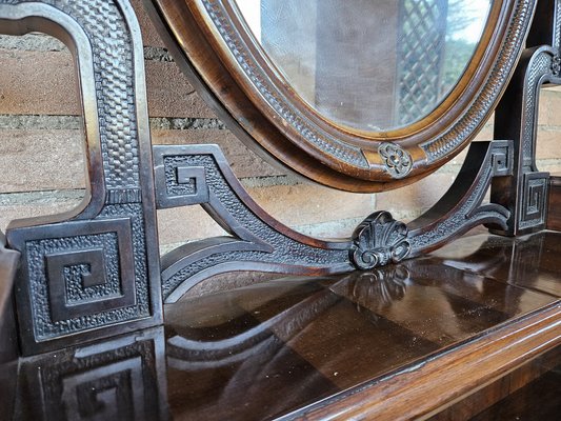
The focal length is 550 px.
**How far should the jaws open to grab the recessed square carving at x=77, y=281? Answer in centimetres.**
11.4 centimetres

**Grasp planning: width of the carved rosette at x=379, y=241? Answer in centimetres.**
8.2 centimetres

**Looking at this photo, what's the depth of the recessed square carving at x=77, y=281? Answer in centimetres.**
52.1 centimetres

